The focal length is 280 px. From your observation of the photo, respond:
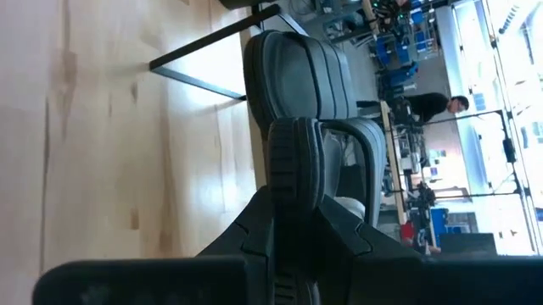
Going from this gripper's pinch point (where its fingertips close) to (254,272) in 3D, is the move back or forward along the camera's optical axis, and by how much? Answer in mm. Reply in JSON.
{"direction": "back", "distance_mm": 61}

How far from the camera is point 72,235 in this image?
24.1 centimetres

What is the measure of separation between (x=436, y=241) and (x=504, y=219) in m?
1.175

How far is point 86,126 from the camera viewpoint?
264mm

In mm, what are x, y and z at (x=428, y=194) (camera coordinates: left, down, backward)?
(-1704, 475, -2959)

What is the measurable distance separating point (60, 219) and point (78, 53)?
0.158 m

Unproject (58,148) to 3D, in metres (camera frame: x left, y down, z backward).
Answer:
(0.186, -0.001, -0.241)

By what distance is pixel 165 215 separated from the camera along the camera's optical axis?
0.328 m

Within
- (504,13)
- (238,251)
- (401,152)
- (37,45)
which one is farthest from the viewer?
(504,13)

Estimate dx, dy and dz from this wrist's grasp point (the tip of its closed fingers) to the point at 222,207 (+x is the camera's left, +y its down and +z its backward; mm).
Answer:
(82, 69, -311)

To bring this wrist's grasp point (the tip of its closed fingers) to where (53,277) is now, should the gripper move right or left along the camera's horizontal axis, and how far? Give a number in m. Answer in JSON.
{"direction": "left", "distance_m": 0.038}

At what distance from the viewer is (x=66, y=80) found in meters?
0.255

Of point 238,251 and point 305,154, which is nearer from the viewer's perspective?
point 238,251

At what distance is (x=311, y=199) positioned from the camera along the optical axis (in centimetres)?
8.9

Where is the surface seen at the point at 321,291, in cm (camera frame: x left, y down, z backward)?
(-1.5, 4.2, -8.3)

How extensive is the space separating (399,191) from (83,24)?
2.875m

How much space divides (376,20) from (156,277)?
3.705 meters

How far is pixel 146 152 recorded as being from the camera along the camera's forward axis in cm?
31.9

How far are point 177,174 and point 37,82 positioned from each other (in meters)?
0.169

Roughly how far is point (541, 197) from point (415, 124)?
61.37 inches

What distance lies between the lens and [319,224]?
0.080m

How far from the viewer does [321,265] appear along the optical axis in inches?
3.19

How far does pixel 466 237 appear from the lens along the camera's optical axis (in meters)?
2.537

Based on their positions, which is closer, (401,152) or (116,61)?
(116,61)

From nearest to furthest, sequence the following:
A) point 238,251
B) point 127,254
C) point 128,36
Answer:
1. point 238,251
2. point 127,254
3. point 128,36

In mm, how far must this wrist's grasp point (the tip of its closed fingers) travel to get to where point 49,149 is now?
237
